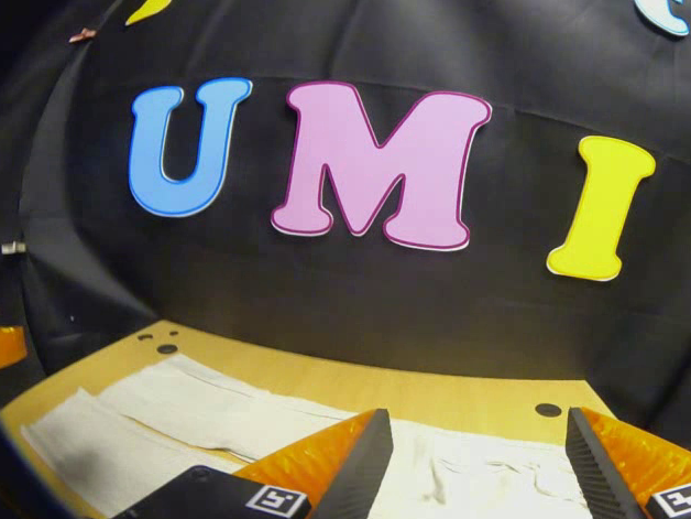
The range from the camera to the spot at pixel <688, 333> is 50 centimetres.
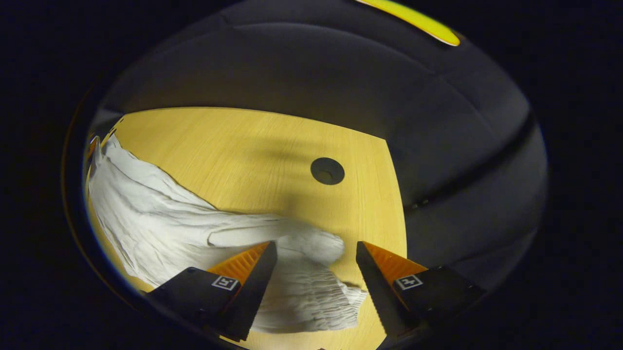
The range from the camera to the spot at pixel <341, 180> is 25 centimetres.
